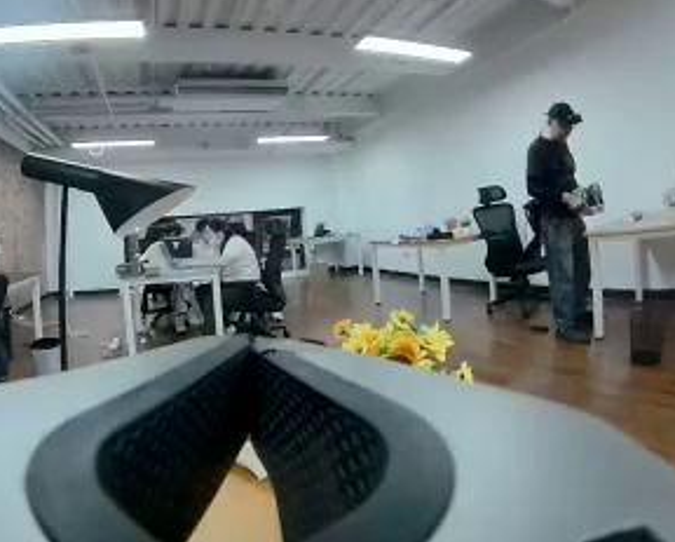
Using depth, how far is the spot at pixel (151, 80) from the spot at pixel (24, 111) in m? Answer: 1.70 metres
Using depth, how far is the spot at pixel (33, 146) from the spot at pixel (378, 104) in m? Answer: 5.91 metres
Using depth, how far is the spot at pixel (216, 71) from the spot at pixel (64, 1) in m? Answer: 2.21 metres
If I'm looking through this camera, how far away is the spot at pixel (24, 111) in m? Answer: 2.89 metres
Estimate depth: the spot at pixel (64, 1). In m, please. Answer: 1.75 metres
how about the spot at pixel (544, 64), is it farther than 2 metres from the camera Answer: yep
